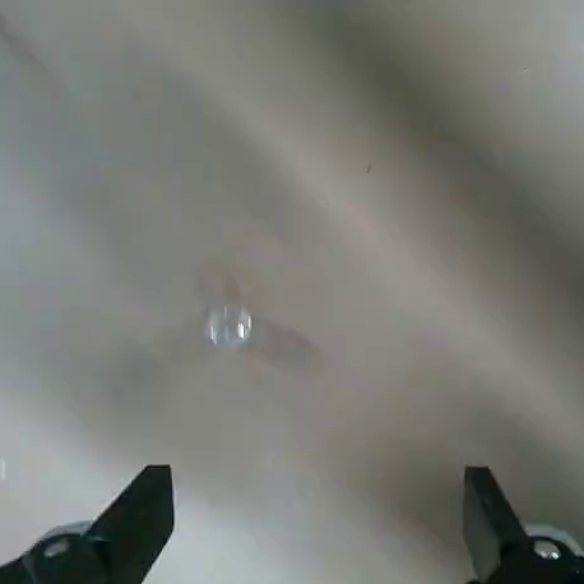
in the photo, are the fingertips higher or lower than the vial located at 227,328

lower

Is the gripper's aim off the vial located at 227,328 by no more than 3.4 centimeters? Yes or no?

no

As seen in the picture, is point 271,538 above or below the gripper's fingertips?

below

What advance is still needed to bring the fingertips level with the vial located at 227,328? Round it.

0.21 meters

